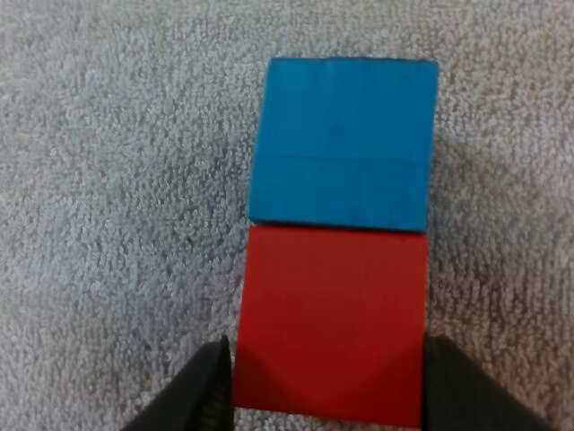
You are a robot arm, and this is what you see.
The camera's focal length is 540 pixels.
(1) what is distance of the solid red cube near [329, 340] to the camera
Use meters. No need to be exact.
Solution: 0.12 meters
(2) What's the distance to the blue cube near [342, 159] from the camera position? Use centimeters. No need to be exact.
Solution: 12 centimeters
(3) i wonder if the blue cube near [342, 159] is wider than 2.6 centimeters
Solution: Yes
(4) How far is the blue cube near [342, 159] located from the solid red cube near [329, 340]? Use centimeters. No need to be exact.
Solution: 4 centimeters
